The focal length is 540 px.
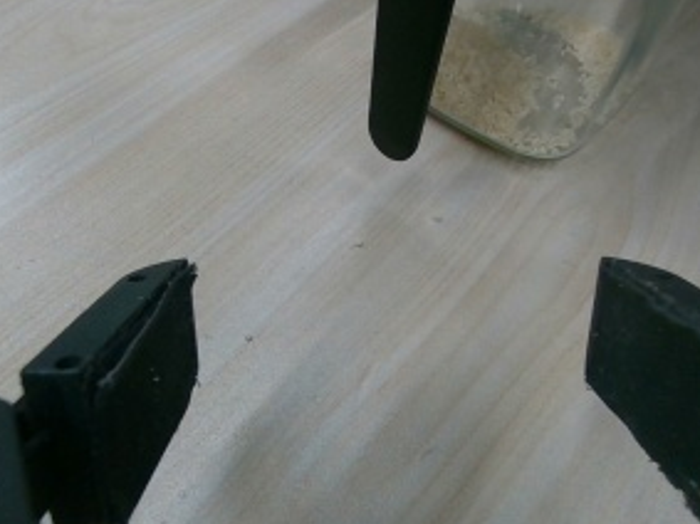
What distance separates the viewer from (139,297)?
0.08 meters

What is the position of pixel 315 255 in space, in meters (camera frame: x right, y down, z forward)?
(-0.009, -0.002, 0.148)

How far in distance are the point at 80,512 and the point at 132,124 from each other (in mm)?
139

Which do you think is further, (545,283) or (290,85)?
(290,85)

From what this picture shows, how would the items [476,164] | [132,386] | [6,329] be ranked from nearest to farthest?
[132,386] < [6,329] < [476,164]

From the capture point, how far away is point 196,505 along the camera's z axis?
11.6cm

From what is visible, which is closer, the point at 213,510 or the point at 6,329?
the point at 213,510

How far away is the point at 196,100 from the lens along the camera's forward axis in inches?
7.15

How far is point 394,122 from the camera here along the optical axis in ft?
0.43

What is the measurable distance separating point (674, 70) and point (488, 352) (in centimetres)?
13.3

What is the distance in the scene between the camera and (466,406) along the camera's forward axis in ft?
0.41

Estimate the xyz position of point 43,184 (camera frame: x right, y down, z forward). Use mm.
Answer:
(-94, -24, 163)

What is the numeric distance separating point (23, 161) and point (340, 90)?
0.10m

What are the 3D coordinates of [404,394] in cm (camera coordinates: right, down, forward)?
(1.3, 3.1, 12.8)

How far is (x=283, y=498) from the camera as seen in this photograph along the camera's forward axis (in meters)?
0.12

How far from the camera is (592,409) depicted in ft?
0.41

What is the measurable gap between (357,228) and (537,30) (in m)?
0.11

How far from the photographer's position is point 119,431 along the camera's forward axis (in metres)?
0.07

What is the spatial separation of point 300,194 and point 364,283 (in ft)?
0.12

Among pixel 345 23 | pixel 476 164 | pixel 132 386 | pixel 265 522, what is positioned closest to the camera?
pixel 132 386

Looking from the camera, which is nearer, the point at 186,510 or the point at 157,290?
the point at 157,290

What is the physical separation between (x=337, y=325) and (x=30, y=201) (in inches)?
3.97

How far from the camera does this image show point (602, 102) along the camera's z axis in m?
0.18
